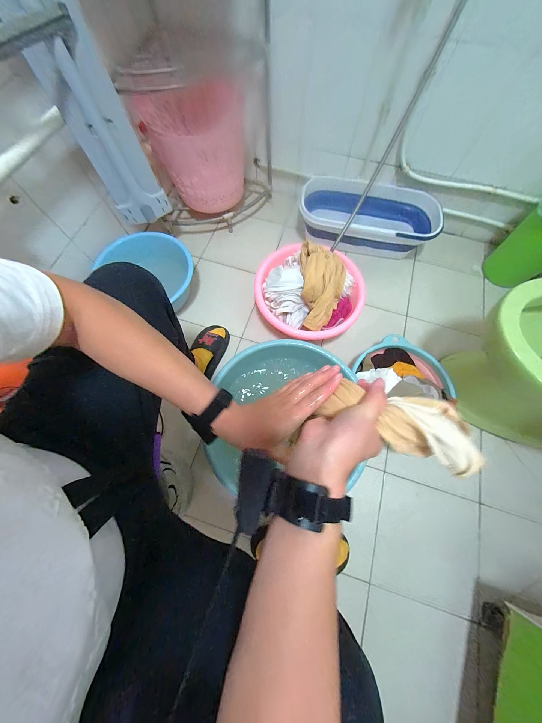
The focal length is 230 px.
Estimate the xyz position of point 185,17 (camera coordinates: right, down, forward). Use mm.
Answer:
(-249, -1002, 668)

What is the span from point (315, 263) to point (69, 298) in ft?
2.033

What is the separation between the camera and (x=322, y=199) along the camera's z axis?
3.176 ft

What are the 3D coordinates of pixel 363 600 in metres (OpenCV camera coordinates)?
(0.244, 0.631, 0.607)

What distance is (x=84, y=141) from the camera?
2.186ft

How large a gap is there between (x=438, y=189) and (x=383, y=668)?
1520 mm

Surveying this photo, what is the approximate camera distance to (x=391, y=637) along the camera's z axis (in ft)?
2.027

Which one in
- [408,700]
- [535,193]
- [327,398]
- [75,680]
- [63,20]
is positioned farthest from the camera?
[535,193]

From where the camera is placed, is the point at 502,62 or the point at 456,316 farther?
the point at 456,316

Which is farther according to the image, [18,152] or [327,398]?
[18,152]

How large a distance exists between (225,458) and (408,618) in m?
0.678

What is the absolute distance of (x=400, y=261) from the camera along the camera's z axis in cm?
103.6

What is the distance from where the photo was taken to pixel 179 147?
758mm

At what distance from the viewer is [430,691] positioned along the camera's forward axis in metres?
0.548

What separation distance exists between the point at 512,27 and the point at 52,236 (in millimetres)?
1383

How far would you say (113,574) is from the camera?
27.4cm

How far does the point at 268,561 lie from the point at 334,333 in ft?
2.113

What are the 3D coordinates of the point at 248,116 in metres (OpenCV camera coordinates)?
(-0.087, -0.950, 0.889)

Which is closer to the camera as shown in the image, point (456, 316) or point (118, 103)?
point (118, 103)

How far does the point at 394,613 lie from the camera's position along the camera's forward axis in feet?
2.118

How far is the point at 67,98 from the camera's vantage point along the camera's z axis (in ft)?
1.875

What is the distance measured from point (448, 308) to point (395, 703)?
1278 millimetres

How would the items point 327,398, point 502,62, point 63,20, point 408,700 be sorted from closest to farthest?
point 327,398
point 63,20
point 408,700
point 502,62
